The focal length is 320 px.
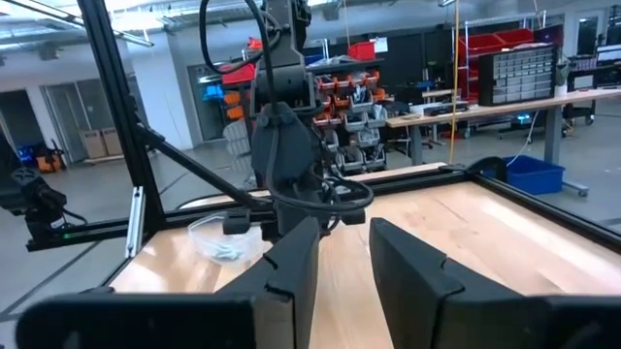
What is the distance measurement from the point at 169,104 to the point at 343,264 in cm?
531.8

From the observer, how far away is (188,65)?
5.011 meters

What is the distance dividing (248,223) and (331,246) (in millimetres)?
184

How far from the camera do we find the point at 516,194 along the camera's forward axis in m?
0.584

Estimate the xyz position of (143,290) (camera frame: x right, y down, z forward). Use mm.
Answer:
(-256, 175, 474)

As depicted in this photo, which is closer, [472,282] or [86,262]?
[472,282]

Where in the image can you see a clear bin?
(221, 237)

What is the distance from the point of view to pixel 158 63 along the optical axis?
4933 mm

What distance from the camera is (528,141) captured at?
11.146 ft

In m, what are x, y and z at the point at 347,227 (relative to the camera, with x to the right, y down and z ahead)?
(0.068, 0.096, 0.586)

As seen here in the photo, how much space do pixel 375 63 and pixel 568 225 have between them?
6.225ft

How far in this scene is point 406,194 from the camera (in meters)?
0.700

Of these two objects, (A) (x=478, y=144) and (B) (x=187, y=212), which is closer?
(B) (x=187, y=212)

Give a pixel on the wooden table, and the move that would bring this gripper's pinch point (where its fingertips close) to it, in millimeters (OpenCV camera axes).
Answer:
(466, 233), offset (239, 74, 394)

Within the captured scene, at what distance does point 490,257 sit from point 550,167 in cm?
269.1

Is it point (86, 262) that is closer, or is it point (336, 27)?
point (86, 262)

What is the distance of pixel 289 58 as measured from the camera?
0.404 m

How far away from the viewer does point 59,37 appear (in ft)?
15.217

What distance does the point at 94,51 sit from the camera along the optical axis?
1.965 ft
